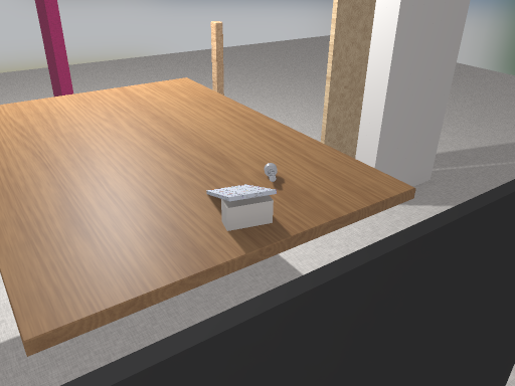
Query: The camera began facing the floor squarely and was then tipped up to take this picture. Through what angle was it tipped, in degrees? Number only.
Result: 61
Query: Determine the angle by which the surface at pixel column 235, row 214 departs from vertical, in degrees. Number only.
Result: 0
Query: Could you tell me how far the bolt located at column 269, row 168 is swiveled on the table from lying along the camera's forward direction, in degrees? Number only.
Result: 5
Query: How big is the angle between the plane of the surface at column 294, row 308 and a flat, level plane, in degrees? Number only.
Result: 90
